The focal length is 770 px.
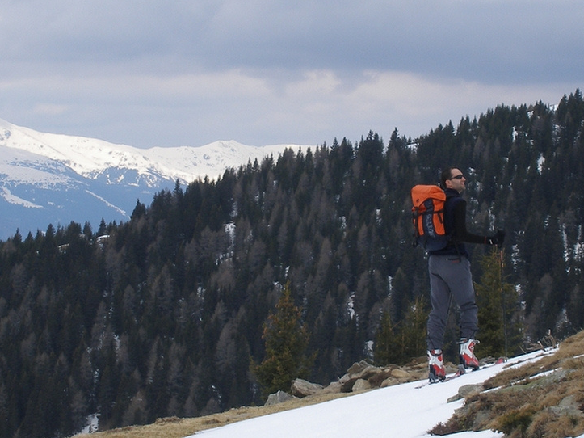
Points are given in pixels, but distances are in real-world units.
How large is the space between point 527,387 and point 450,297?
380 centimetres

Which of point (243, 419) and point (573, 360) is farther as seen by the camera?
point (243, 419)

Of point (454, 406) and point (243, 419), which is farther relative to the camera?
point (243, 419)

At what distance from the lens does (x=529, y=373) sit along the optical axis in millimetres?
11239

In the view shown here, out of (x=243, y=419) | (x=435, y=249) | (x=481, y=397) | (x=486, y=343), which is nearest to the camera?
(x=481, y=397)

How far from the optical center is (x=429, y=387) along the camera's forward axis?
43.4 feet

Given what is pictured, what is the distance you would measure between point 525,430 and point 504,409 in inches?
42.8

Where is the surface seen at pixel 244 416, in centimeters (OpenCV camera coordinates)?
(-104, 432, 1695)

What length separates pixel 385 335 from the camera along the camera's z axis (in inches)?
2096

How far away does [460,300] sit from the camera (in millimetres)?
12758

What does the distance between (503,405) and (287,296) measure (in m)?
41.4

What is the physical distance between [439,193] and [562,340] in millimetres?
5267

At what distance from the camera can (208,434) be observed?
1389cm

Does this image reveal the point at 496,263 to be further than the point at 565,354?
Yes

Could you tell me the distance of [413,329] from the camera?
51803 mm

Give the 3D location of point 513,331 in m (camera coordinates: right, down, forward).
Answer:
(14.48, 7.39, 50.56)

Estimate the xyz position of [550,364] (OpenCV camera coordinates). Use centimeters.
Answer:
(394, 221, 1177)

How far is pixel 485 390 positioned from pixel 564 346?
356 centimetres

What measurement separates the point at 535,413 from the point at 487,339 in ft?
125

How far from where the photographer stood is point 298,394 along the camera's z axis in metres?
23.0

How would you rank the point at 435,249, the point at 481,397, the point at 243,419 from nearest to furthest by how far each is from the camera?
the point at 481,397, the point at 435,249, the point at 243,419

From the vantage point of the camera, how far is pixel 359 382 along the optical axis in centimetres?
2027

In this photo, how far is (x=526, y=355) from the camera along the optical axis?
15.0 metres
